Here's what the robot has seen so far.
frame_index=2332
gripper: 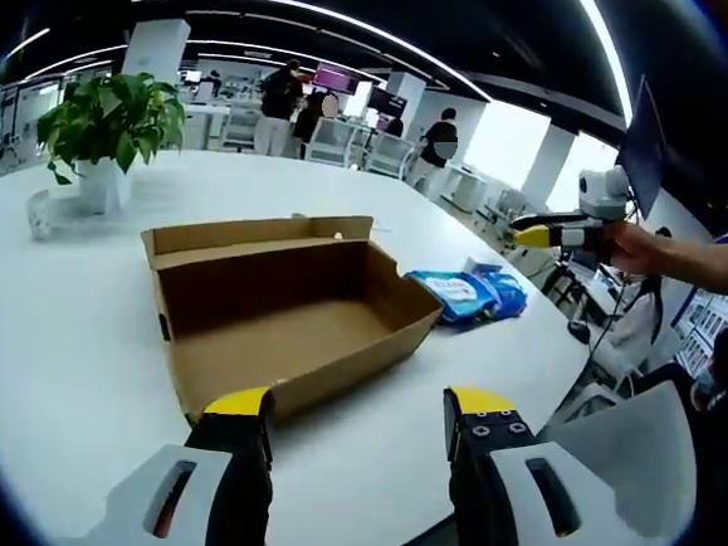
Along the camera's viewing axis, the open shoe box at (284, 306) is 34.3 centimetres out.
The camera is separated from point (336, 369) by 21.1 centimetres.
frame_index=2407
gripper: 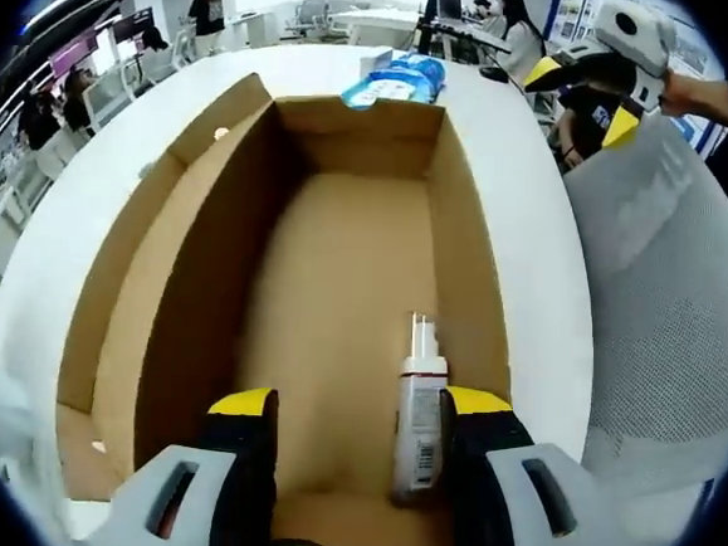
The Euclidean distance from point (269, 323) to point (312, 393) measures 5.8 centimetres.
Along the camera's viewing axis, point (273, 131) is 19.9 centimetres out.
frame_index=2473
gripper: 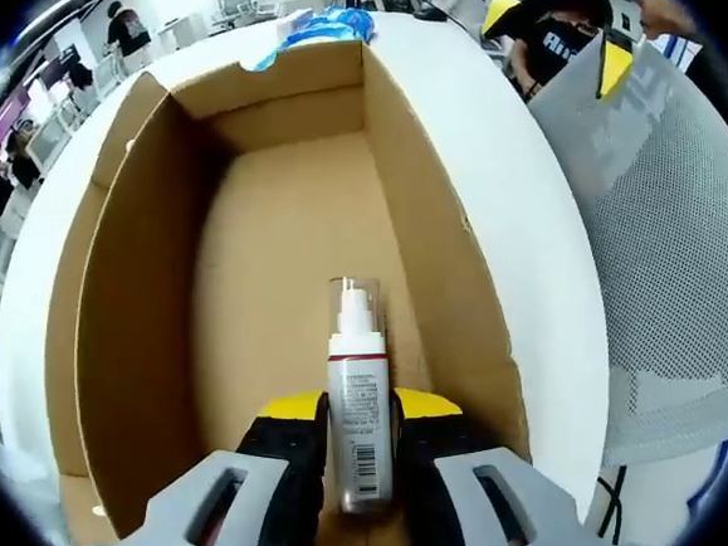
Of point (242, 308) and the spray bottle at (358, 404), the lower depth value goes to the spray bottle at (358, 404).
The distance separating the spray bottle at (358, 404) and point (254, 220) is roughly 14.1 centimetres.
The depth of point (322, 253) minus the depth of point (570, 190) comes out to -3.1 centimetres.
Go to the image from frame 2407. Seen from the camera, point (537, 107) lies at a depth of 117.8 centimetres.
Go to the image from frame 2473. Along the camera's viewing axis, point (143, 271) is 11.2 centimetres out.
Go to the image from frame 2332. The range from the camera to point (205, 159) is 75.2 centimetres.
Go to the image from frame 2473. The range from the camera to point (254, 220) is 17.5 centimetres.
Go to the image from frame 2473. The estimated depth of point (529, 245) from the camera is 17.1 centimetres.
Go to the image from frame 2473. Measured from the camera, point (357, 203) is 17.9 centimetres away.
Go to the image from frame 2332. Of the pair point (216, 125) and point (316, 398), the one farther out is point (216, 125).
